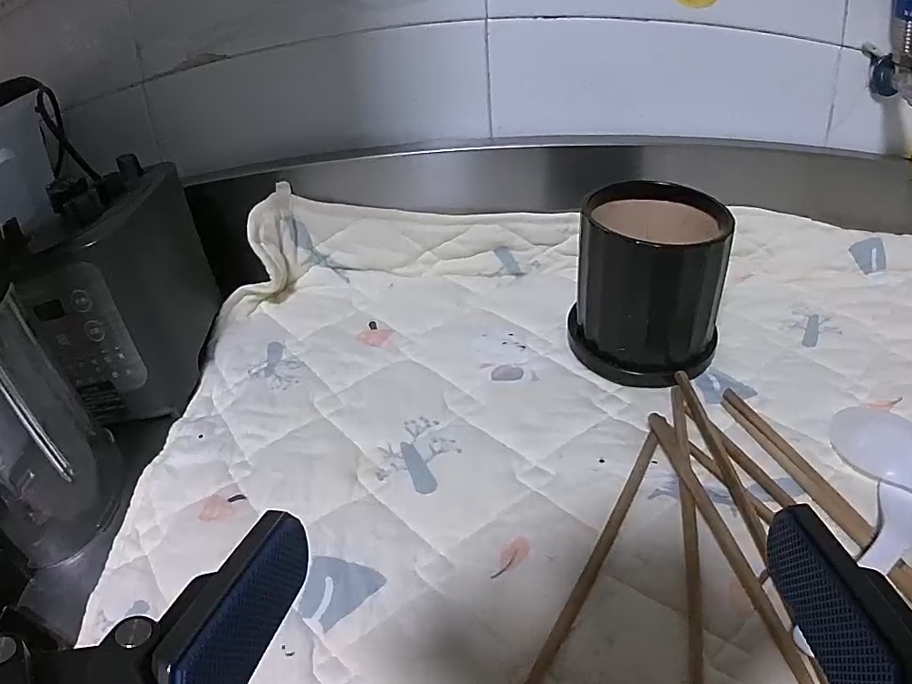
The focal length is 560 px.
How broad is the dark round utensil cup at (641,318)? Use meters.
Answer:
0.095 metres.
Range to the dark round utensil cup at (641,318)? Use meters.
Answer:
0.353 metres.
